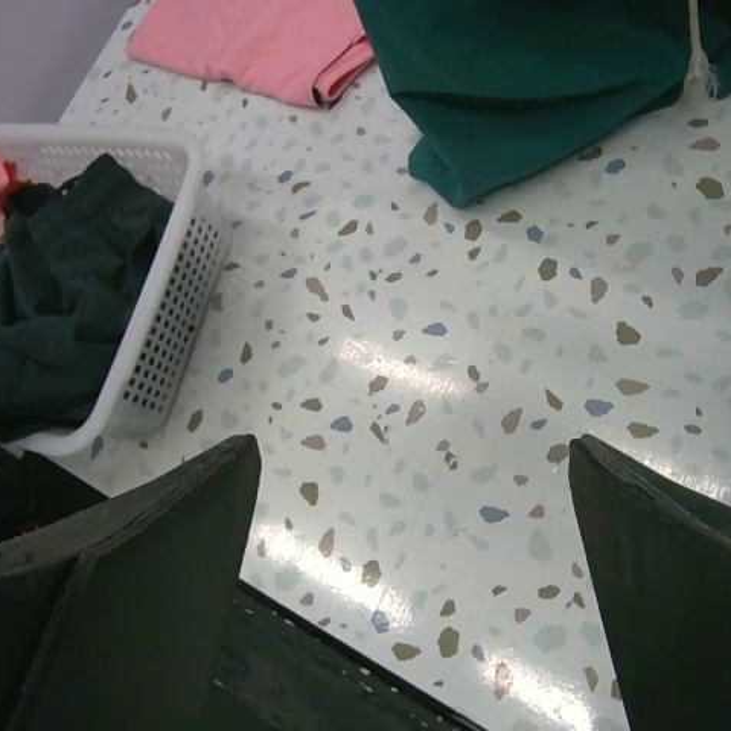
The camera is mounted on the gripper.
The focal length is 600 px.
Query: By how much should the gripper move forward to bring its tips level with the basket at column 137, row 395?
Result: 197 mm.
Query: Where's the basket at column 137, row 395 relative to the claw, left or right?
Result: Pretty sure it's left.
